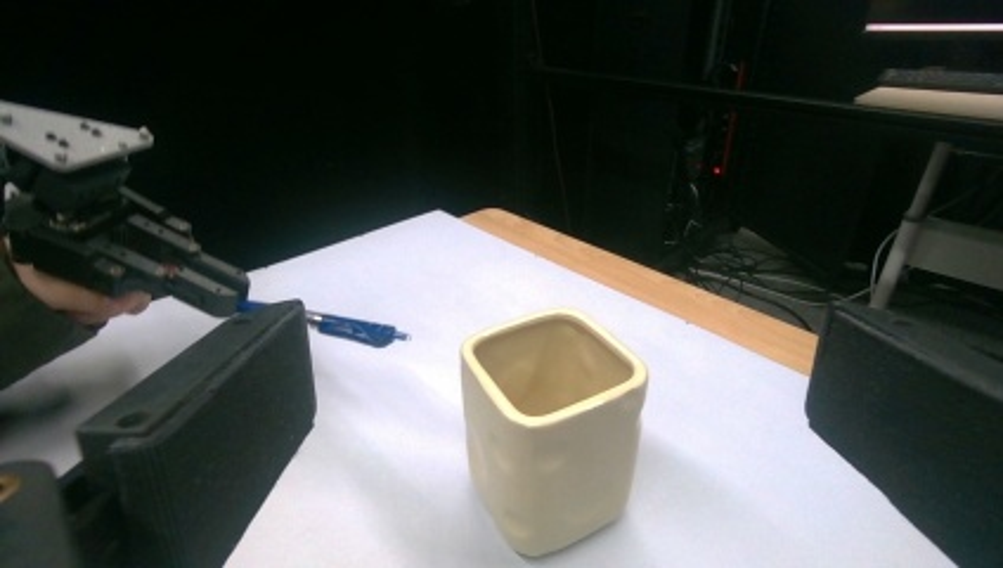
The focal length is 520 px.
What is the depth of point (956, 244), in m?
1.340
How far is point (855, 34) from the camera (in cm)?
151.1
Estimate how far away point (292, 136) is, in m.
1.212
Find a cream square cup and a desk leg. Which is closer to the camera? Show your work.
Cream square cup: at (554, 379), depth: about 32.4 cm
Desk leg: at (914, 216), depth: about 134.6 cm
Compare the depths: 32.4 < 134.6
Closer to the camera: cream square cup
